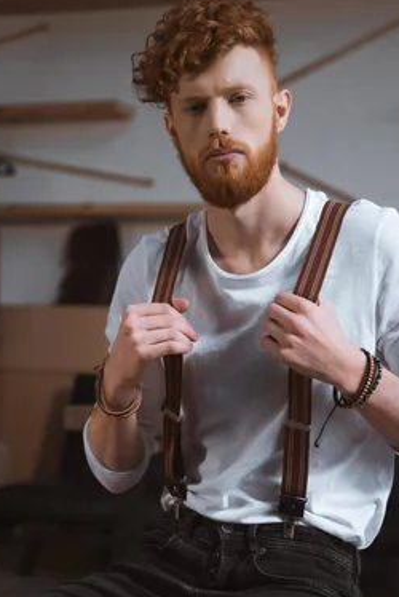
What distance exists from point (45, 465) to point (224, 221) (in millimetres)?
3946

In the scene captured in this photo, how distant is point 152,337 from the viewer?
5.10ft

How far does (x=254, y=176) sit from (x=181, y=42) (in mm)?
207

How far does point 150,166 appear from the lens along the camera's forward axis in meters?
5.57

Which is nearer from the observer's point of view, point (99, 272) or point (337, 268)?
point (337, 268)

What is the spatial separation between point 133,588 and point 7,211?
4.25 metres

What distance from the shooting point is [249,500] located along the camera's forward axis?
157 cm

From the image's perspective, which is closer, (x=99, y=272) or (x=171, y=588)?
(x=171, y=588)

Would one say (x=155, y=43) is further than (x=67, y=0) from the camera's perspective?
No

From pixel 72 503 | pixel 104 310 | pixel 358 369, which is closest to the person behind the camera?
pixel 358 369

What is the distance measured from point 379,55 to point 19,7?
1713 mm

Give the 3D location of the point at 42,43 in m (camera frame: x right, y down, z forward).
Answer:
(-0.74, -1.20, 5.75)

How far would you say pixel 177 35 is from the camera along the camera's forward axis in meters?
1.65

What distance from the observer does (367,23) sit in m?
5.24

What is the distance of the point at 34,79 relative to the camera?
18.9ft

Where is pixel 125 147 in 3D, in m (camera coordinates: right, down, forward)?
(-0.34, -0.69, 5.61)

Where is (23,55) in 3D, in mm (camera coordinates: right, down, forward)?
(-837, -1154, 5787)

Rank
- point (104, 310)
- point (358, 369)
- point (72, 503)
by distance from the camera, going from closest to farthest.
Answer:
point (358, 369), point (72, 503), point (104, 310)

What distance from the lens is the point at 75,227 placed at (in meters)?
5.66

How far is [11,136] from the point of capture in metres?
5.81

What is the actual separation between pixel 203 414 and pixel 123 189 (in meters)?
4.00

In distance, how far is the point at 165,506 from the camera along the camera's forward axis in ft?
5.55

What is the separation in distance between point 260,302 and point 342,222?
0.15 metres
